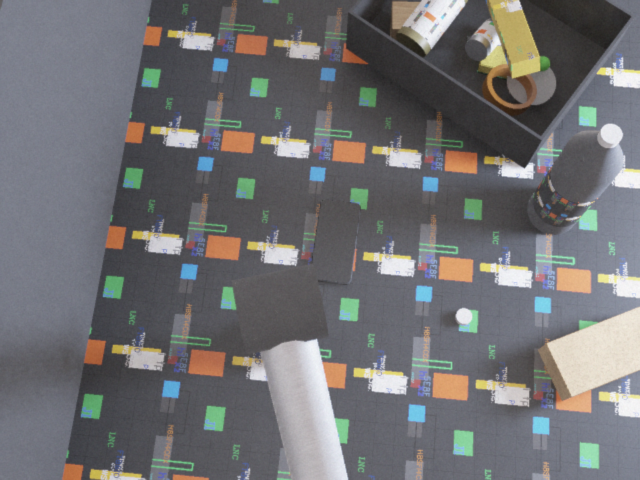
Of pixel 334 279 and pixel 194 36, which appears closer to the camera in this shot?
pixel 334 279

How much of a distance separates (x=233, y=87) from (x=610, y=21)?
2.260 ft

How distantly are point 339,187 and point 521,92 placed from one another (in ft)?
1.215

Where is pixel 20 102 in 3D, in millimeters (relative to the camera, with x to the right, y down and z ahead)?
(-364, -167, 1020)

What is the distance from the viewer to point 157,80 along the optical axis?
154.8 centimetres

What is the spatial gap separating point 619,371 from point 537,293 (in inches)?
7.26

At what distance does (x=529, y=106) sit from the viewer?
1472 millimetres

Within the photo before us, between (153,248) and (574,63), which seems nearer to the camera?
(153,248)

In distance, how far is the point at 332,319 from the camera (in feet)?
4.616

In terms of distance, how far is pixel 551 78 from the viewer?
1.510m

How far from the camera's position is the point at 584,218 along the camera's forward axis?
1.466 metres

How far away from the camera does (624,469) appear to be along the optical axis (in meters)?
1.332

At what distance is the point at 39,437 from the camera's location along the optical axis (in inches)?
47.23

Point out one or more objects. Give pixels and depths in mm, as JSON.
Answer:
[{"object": "bottle", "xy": [482, 41], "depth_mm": 1452}, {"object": "phone", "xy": [336, 241], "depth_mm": 1442}]

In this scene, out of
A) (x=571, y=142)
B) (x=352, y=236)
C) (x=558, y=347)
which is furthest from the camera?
(x=352, y=236)

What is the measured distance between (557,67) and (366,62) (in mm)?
354

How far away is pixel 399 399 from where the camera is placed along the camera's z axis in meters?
1.365

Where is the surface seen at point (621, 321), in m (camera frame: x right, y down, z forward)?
(0.485, 0.131, 1.351)
